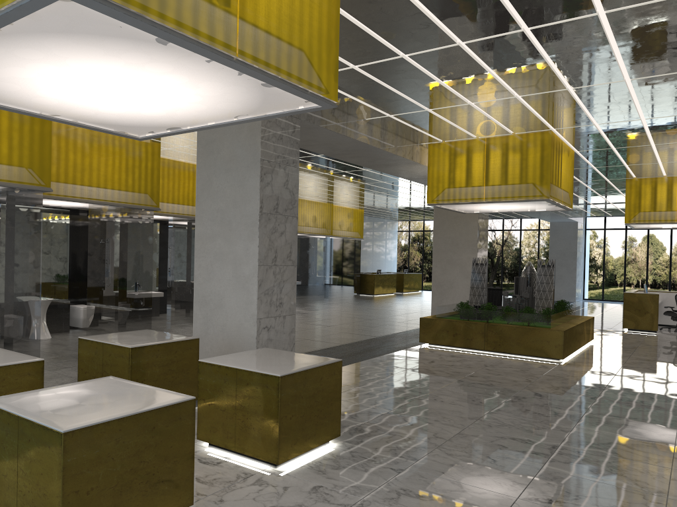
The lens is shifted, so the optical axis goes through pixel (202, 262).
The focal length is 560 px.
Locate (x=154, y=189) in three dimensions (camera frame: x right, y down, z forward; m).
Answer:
(-1.41, -2.18, 17.01)

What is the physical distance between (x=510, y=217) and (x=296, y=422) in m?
41.8

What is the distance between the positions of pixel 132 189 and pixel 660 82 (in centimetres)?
1209

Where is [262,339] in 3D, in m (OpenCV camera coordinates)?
(1.16, 1.48, 10.74)

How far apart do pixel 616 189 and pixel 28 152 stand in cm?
2576

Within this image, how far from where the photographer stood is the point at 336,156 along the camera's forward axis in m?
15.7

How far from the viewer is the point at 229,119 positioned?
6.66 meters

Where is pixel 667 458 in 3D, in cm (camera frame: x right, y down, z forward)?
(613, 259, 744)

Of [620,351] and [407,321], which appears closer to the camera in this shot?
[620,351]

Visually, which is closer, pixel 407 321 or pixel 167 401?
pixel 167 401

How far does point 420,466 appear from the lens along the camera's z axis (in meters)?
6.93

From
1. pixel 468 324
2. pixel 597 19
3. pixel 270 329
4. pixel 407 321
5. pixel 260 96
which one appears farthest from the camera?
pixel 407 321

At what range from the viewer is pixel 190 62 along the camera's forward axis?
186 inches

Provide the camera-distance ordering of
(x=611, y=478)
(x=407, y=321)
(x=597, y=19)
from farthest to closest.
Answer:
(x=407, y=321)
(x=597, y=19)
(x=611, y=478)

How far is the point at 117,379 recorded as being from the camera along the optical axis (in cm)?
613

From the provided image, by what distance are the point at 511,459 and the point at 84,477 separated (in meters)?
5.68

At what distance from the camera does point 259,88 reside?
5401 mm

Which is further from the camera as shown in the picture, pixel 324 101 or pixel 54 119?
pixel 54 119

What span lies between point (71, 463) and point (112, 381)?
1.69 metres

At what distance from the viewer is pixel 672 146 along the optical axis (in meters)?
15.7

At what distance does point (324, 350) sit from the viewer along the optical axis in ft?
50.5

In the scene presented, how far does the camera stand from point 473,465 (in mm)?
7002

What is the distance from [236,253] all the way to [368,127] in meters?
5.55
